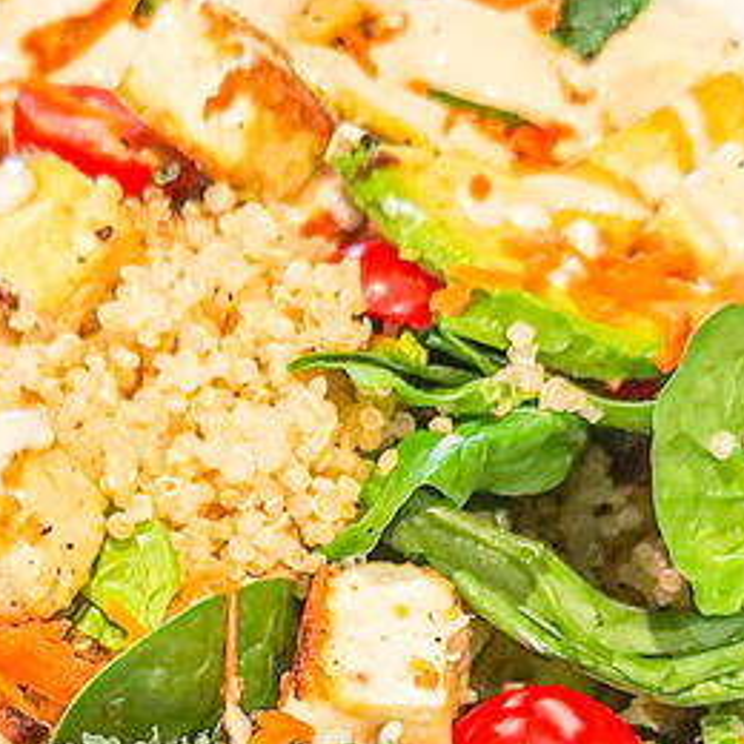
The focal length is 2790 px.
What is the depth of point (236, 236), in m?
0.363
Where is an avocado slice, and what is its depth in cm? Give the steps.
Position in the image: (465, 241)
Endpoints: (341, 155), (636, 376)
Size in the image = sqrt((636 - 341)**2 + (376 - 155)**2) = 369 px
Real size ~ 4.7 cm
Depth = focal length * real size / size in the image = 2790 * 4.7 / 369 = 35.5 cm
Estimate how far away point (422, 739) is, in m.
0.335
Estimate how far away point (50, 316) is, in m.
0.364
